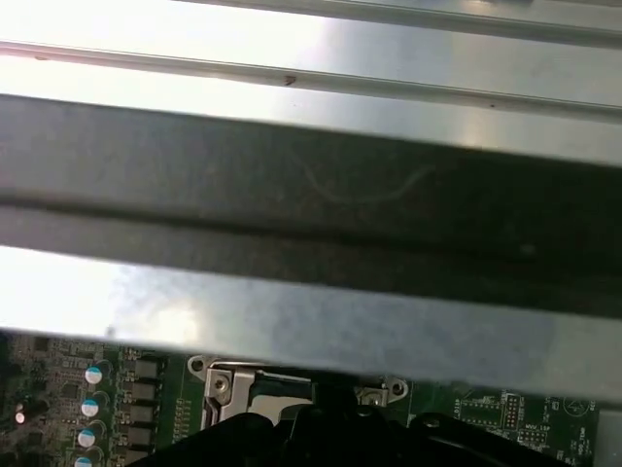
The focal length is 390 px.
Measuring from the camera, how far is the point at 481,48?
8.05 inches

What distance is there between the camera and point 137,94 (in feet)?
0.673

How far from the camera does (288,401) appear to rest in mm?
175

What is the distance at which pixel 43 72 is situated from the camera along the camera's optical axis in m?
0.203

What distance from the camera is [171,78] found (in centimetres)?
20.6

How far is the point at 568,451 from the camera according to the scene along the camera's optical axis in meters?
0.182

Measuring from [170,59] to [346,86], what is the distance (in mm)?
96

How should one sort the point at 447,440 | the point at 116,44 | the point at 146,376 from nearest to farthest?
1. the point at 447,440
2. the point at 146,376
3. the point at 116,44

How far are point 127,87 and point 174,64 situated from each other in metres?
0.028

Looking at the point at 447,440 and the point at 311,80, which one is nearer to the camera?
the point at 447,440

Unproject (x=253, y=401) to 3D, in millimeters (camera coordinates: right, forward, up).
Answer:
(-26, 175, -74)

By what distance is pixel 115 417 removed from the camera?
0.597 feet

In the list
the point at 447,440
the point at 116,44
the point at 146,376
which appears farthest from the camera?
the point at 116,44

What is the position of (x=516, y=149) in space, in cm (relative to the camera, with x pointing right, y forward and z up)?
(11.1, 20.5, 4.8)

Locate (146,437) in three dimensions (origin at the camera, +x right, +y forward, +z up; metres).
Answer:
(-0.076, 0.176, -0.092)

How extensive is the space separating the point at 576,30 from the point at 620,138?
0.205ft

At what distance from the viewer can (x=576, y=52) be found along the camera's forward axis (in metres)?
0.204

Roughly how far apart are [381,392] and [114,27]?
229 mm

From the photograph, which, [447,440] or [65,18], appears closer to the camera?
[447,440]

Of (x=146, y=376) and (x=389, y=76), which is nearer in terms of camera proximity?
(x=146, y=376)

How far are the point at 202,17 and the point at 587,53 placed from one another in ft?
0.681

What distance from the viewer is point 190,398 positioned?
0.182 m

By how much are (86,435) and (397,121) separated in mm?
216
